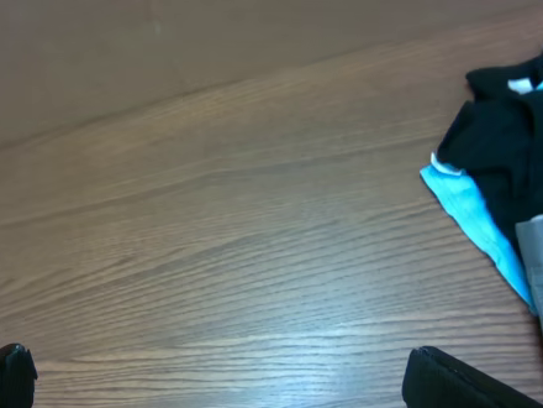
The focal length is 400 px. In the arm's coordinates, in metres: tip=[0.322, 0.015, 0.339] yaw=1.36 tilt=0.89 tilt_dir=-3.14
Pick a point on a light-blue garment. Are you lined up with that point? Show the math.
Light-blue garment: at (470, 213)
Going straight down, the gripper lands at: (307, 397)
Gap right in the picture ~ 0.188 m
Gap up in the picture ~ 0.182 m
Picture right, in the arm's axes = (cos(yaw), sin(yaw)) = (cos(1.36), sin(1.36)) = (0.209, 0.978)
Picture up, in the arm's axes = (-sin(yaw), cos(yaw)) = (-0.978, 0.209)
Move = gap right * picture right + gap up * picture up = 0.188 * (0.209, 0.978) + 0.182 * (-0.978, 0.209) = (-0.139, 0.222) m
New position = tip + move = (0.322, 0.015) + (-0.139, 0.222) = (0.183, 0.237) m
Distance to move = sqrt((-0.139)**2 + 0.222**2) = 0.262 m
Lined up (within 0.02 m)? 0.262 >= 0.02, so no
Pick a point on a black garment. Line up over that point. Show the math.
Black garment: at (518, 136)
Going straight down, the gripper lands at: (307, 397)
Gap right in the picture ~ 0.232 m
Gap up in the picture ~ 0.239 m
Picture right, in the arm's axes = (cos(yaw), sin(yaw)) = (cos(1.36), sin(1.36)) = (0.209, 0.978)
Picture up, in the arm's axes = (-sin(yaw), cos(yaw)) = (-0.978, 0.209)
Move = gap right * picture right + gap up * picture up = 0.232 * (0.209, 0.978) + 0.239 * (-0.978, 0.209) = (-0.185, 0.277) m
New position = tip + move = (0.322, 0.015) + (-0.185, 0.277) = (0.137, 0.292) m
Distance to move = sqrt((-0.185)**2 + 0.277**2) = 0.333 m
Lined up already (within 0.02 m)? 0.333 >= 0.02, so no
